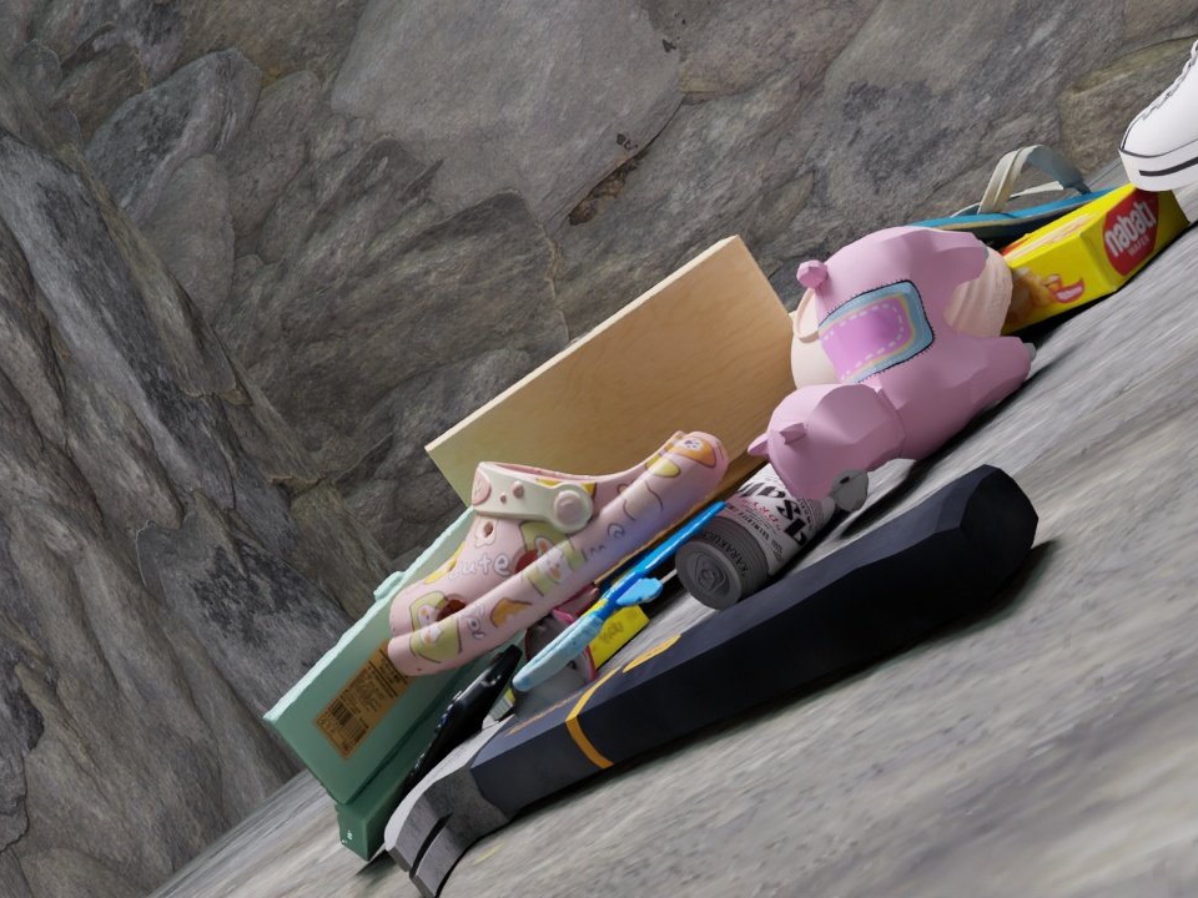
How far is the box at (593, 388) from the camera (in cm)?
80.4
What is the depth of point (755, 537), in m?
0.56
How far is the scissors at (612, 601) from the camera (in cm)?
51.3
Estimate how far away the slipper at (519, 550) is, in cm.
56.5
